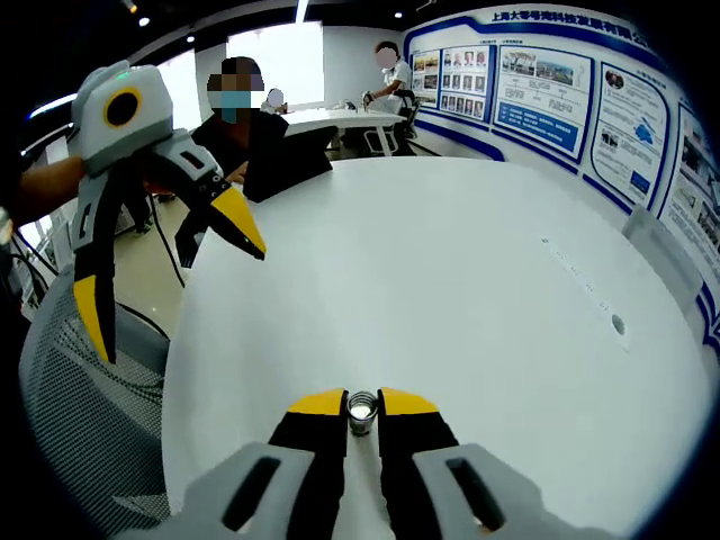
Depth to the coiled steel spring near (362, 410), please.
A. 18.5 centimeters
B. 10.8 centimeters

B

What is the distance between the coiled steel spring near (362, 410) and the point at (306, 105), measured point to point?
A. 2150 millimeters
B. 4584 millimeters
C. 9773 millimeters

B

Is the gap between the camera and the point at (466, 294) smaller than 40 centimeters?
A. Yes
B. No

A

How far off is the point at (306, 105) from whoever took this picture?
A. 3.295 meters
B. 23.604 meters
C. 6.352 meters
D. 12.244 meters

A

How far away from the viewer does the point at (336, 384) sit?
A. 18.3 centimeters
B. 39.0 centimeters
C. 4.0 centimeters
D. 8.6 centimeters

A

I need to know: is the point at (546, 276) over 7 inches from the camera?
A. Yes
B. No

A

